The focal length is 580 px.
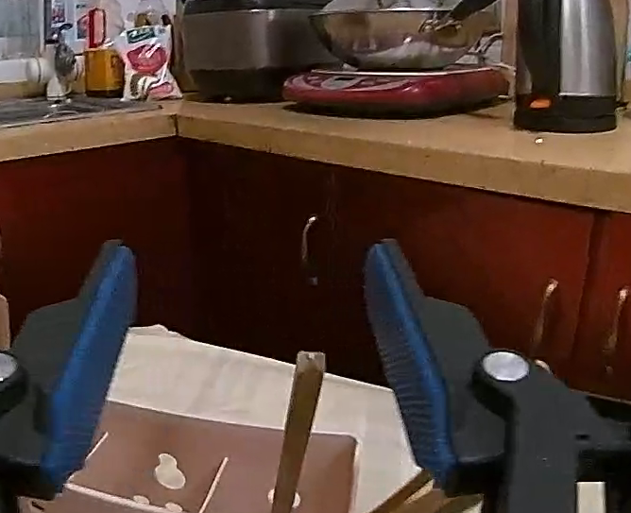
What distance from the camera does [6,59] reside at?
4.049ft

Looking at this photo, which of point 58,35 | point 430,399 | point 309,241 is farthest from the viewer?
point 58,35

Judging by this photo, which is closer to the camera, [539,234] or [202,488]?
[202,488]

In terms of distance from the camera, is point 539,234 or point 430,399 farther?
point 539,234

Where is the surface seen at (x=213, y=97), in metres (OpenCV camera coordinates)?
(-0.202, -0.314, 1.118)

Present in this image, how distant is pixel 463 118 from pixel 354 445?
68.0 cm

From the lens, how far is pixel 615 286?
54.0 centimetres

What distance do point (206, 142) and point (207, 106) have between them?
0.143m

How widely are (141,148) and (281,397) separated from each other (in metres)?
0.581

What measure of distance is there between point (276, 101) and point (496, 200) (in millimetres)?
599

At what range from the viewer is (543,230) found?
573mm

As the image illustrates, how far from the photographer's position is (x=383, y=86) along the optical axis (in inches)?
32.68

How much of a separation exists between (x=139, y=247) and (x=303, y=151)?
0.395 m

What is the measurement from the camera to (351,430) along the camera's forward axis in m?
0.499

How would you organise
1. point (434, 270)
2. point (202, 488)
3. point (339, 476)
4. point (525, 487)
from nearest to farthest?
point (525, 487), point (339, 476), point (202, 488), point (434, 270)

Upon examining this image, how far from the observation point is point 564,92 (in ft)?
2.182

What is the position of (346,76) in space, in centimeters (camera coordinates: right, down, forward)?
(5.1, -28.4, 90.2)

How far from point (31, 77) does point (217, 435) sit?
125.1 centimetres

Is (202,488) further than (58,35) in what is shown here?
No

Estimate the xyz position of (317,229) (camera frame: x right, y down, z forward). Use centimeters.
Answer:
(0.3, -3.8, 81.4)

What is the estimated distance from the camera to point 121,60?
1198mm

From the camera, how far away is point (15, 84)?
4.062ft

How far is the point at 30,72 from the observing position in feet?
3.993
